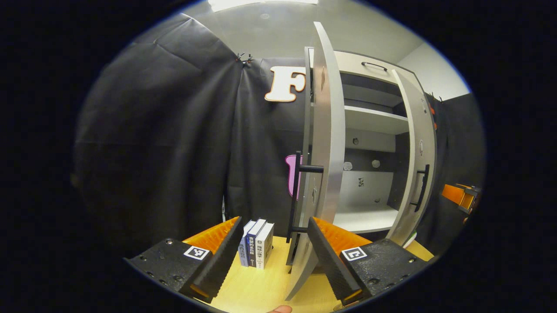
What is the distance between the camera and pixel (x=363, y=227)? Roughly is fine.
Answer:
Looks like 36 cm.
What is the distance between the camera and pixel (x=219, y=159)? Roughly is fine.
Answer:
Looks like 54 cm.
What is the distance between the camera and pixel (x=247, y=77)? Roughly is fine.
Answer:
Looks like 63 cm.
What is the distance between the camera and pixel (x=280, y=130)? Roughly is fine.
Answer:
Looks like 63 cm.
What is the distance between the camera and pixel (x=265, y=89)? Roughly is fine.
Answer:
Looks like 62 cm.
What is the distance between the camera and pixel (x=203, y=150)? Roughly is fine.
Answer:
Looks like 45 cm.
